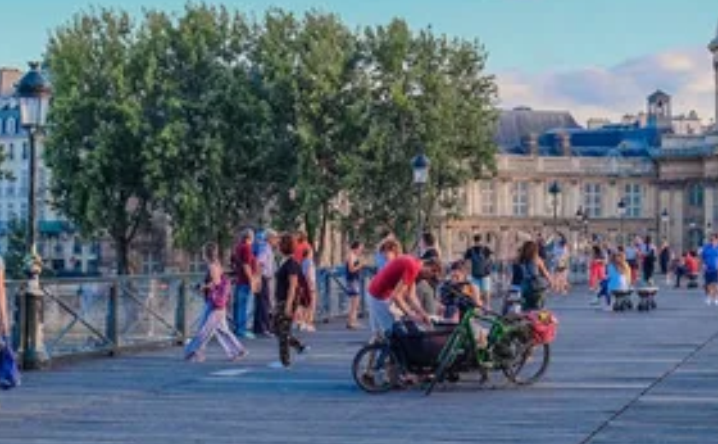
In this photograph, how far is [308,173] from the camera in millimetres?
64519

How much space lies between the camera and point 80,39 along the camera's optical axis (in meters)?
67.0

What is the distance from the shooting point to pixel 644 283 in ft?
162

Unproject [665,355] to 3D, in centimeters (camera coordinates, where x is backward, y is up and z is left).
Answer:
(-2585, -193, -443)

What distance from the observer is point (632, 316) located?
38773mm

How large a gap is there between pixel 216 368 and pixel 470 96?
156 ft

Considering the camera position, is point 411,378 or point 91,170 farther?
point 91,170

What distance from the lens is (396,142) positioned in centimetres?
6601

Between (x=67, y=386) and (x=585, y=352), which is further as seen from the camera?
(x=585, y=352)

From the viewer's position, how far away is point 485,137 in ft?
227

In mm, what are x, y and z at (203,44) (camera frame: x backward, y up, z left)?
(-66926, 6570, 5761)

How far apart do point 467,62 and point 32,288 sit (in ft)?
157

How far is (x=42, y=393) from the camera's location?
1935cm

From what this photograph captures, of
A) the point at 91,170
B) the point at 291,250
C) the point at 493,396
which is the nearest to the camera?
the point at 493,396

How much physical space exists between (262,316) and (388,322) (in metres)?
10.5

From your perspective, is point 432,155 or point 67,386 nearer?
point 67,386

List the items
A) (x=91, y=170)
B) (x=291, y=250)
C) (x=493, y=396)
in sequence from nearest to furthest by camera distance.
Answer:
(x=493, y=396) < (x=291, y=250) < (x=91, y=170)

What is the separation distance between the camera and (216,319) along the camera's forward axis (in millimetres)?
24109

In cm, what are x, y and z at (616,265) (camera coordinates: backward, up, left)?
(-4180, -102, -601)

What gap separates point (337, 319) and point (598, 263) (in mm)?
15266

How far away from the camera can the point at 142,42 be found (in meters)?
66.6

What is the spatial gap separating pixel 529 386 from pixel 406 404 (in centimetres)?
251

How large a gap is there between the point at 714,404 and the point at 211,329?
8.11m
